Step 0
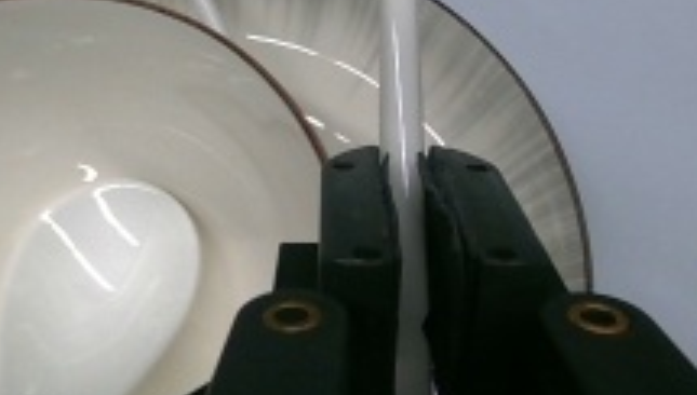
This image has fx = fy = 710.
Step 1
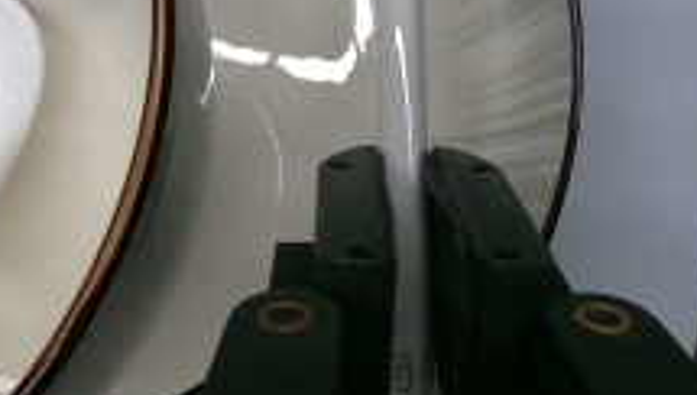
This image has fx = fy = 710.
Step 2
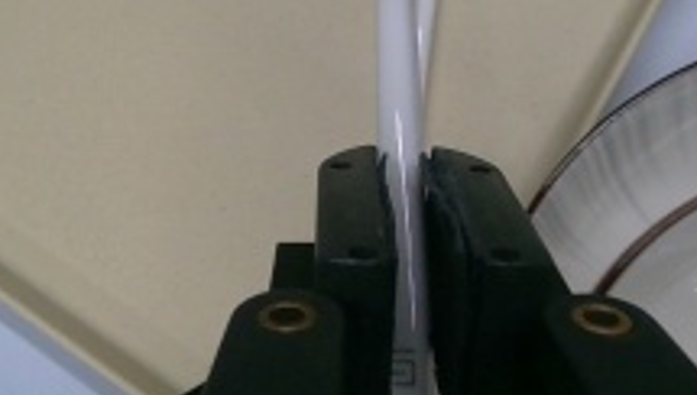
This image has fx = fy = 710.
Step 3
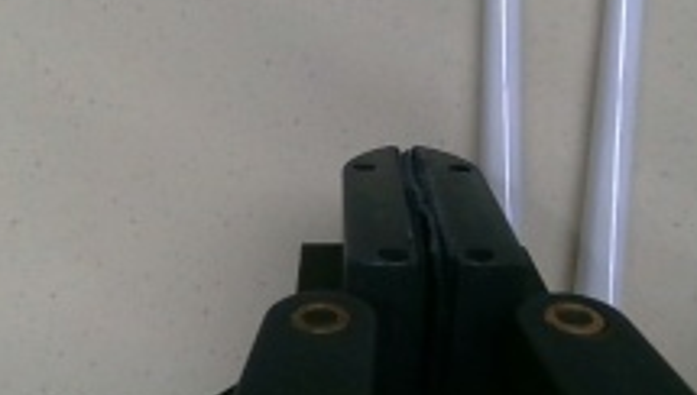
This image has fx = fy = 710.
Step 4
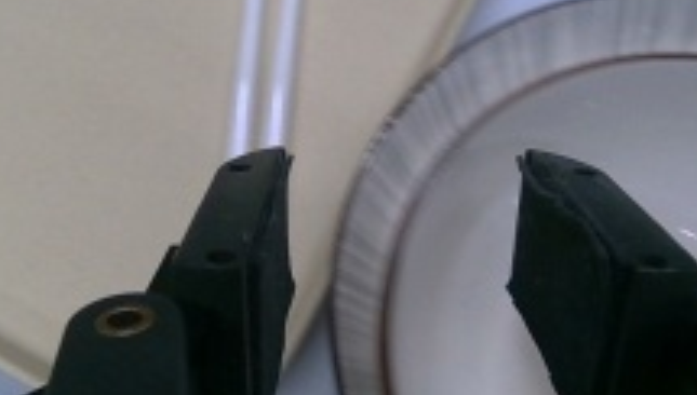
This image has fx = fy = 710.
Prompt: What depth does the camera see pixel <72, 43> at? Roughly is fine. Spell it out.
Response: two hundred twenty-seven millimetres

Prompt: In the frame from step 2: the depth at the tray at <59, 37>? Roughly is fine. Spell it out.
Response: two hundred sixty-one millimetres

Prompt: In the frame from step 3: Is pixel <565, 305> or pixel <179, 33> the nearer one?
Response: pixel <565, 305>

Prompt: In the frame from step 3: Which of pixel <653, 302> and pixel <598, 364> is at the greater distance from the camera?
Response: pixel <653, 302>

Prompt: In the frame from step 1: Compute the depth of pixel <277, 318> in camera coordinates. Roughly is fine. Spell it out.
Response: seventy-five millimetres

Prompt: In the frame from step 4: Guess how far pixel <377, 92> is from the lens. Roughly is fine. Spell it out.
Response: two hundred twenty-four millimetres

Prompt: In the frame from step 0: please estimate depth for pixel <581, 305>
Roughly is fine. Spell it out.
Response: seventy-five millimetres

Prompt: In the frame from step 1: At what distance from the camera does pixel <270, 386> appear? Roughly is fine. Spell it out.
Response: sixty-five millimetres

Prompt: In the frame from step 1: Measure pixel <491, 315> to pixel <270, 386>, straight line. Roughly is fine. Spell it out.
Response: twenty-nine millimetres

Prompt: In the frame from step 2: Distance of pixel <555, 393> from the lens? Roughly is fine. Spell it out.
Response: sixty-nine millimetres

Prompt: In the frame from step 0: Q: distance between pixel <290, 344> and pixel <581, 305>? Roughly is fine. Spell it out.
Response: thirty-one millimetres

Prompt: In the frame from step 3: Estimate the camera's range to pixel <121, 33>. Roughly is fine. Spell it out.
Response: one hundred sixty-six millimetres

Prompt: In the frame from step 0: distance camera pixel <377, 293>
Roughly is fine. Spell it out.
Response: eighty millimetres

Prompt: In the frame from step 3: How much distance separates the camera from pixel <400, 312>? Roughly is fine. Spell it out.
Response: eighty-five millimetres

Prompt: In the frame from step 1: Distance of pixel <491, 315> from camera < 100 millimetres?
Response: yes

